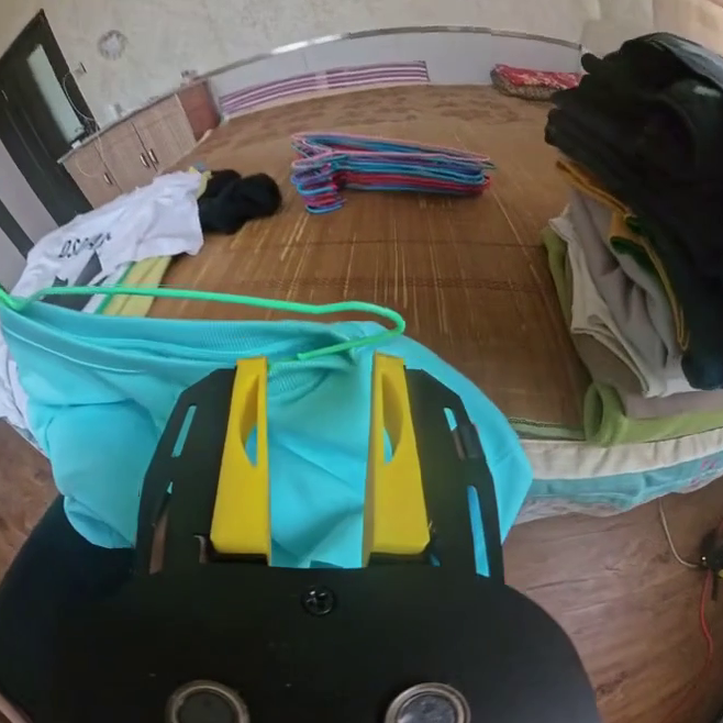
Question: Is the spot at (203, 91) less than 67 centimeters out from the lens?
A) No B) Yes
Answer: A) No

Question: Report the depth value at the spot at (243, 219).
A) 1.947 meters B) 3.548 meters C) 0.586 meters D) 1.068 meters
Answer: C) 0.586 meters

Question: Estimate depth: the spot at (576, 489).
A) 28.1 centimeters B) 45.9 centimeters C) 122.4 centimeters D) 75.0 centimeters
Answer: A) 28.1 centimeters

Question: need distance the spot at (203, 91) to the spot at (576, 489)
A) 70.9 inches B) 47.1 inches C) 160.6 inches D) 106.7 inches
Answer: D) 106.7 inches

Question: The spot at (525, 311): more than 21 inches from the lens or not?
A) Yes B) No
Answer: B) No

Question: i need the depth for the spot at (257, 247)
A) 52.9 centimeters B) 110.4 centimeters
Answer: A) 52.9 centimeters

